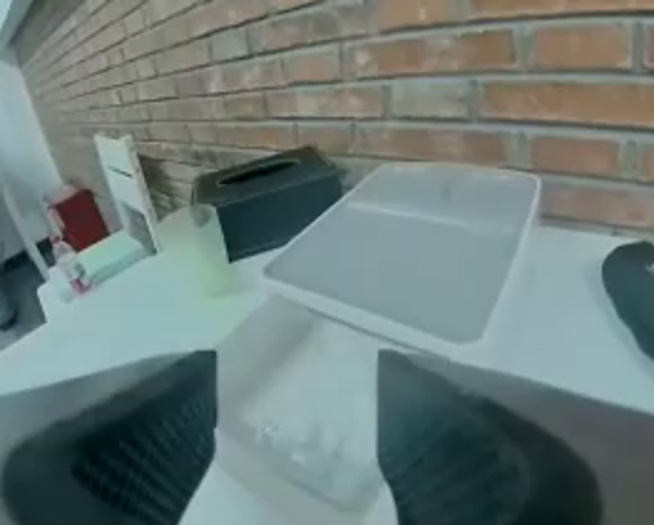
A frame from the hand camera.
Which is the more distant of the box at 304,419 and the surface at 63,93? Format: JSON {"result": "surface at 63,93"}
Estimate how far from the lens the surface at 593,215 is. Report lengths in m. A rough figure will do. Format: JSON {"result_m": 0.40}
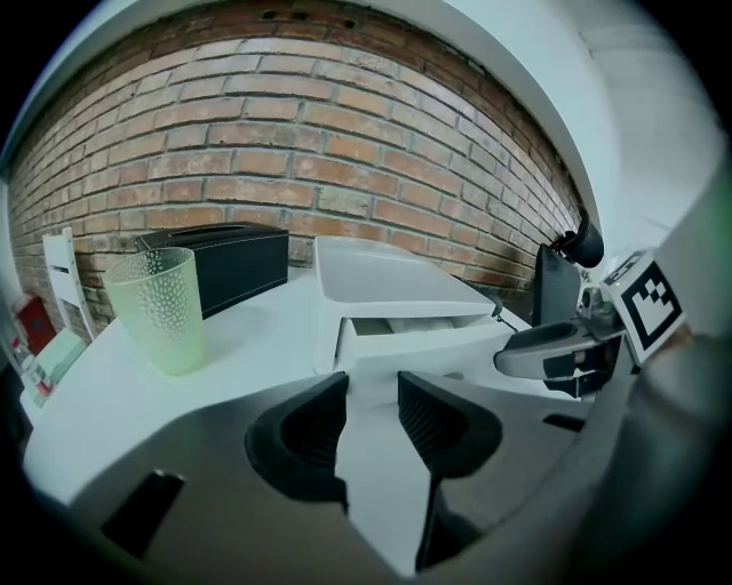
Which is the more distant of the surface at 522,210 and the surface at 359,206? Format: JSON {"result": "surface at 522,210"}
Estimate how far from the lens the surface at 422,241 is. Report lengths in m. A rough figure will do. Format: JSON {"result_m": 0.44}
